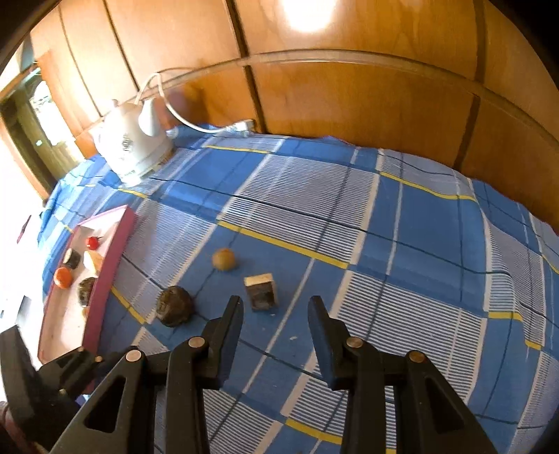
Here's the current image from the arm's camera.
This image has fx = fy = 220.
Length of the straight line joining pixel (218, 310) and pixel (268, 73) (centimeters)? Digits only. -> 38.2
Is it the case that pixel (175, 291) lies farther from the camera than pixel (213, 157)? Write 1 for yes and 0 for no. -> 0
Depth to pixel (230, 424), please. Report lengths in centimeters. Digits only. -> 13.6
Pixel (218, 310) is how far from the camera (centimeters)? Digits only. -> 20.5
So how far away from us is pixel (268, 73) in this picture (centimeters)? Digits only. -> 29.2
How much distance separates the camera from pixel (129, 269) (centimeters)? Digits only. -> 25.1
